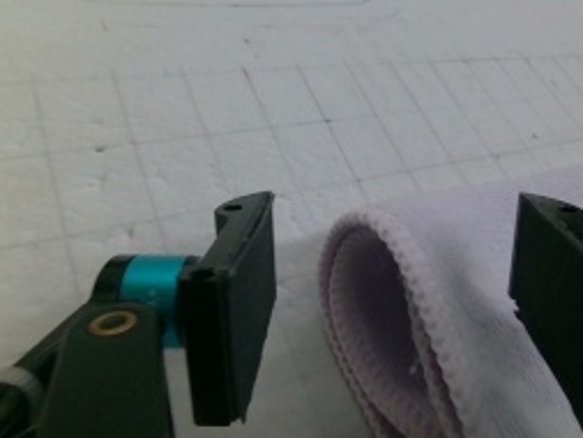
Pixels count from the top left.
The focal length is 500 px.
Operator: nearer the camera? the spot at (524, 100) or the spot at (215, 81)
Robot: The spot at (215, 81), by the look of it.
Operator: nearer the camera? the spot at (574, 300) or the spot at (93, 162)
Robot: The spot at (574, 300), by the look of it.
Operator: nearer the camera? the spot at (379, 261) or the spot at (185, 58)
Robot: The spot at (379, 261), by the look of it.
